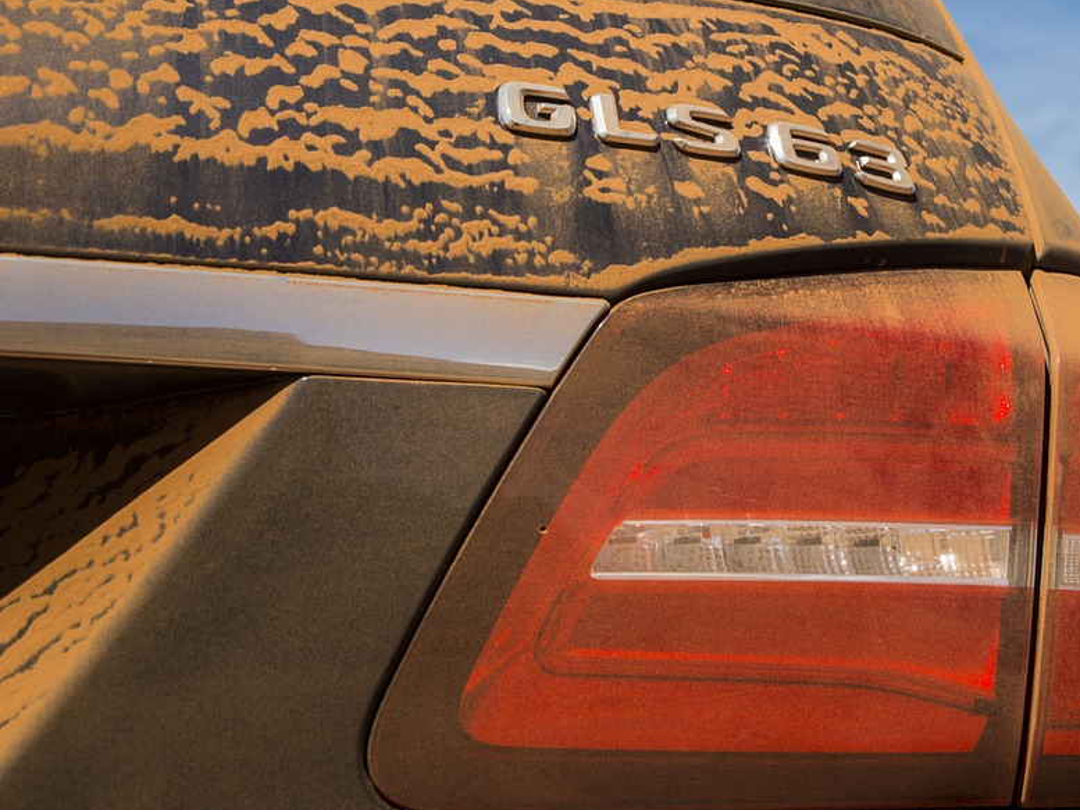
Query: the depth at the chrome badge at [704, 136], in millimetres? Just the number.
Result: 901
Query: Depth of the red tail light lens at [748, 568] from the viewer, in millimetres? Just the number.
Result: 841
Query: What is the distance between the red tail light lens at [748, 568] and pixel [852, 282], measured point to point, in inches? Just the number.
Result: 5.4
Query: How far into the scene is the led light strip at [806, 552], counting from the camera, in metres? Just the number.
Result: 0.850
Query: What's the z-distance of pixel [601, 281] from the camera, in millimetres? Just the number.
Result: 849
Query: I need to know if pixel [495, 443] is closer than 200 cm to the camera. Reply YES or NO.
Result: YES.
